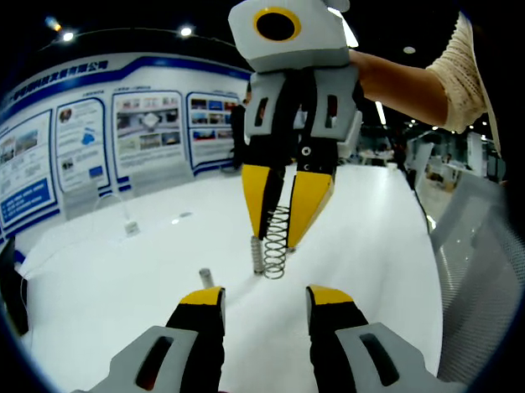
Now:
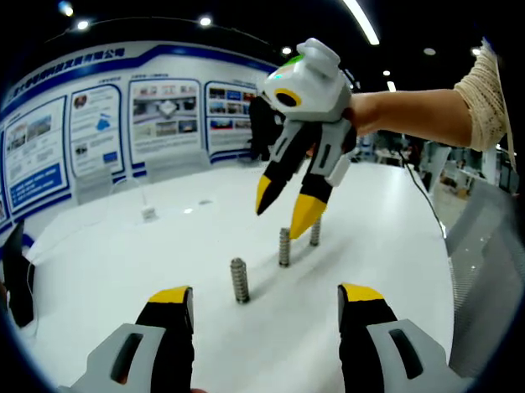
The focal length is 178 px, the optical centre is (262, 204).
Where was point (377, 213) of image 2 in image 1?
[360, 213]
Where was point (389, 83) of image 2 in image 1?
hidden
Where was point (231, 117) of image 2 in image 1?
[214, 128]
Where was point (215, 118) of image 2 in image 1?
[197, 129]
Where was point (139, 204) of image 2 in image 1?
[124, 218]
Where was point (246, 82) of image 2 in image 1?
[228, 92]
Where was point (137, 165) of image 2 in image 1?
[122, 179]
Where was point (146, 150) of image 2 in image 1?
[130, 164]
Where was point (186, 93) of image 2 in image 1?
[168, 105]
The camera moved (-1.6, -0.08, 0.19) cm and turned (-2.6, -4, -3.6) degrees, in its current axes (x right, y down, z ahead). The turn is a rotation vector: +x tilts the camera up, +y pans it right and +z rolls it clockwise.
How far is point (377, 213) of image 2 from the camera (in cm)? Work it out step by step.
Match in image 1: (360, 213)
Lens distortion: too large to triangulate
Estimated depth ≈ 38.0 cm
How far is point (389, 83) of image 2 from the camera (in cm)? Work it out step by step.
Match in image 1: hidden, so can't triangulate
Estimated depth ≈ 271.4 cm
